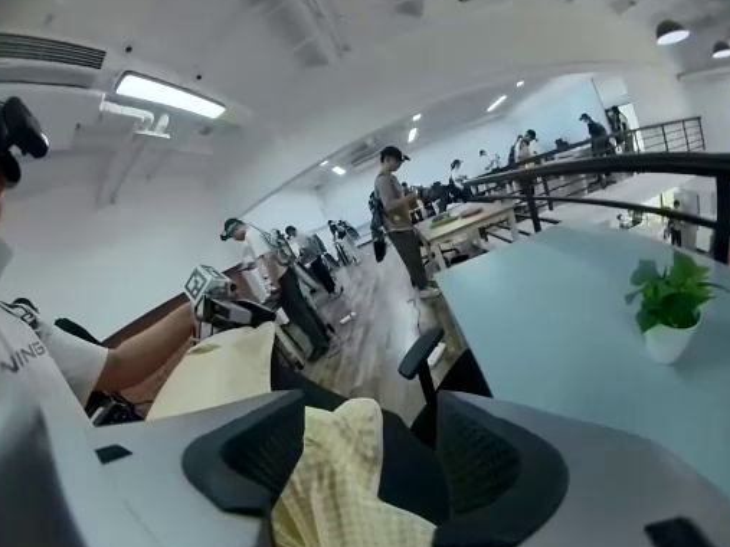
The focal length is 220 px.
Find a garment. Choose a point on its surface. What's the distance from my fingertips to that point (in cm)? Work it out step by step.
Where the fingertips would meet: pixel (361, 386), depth ≈ 10.7 cm
Garment: pixel (405, 242), depth ≈ 226.8 cm
Forward = object depth − fingertip depth = 226.8 − 10.7 = 216.1 cm
Right of the fingertips ≈ 33.2 cm
Down from the fingertips ≈ -49.9 cm
Straight-line distance = √(forward² + right² + down²) = √(216.1² + 33.2² + (-49.9)²) = 224.3 cm
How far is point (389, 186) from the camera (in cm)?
218.9
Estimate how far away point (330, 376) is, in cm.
201.1
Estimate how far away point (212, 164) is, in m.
2.829
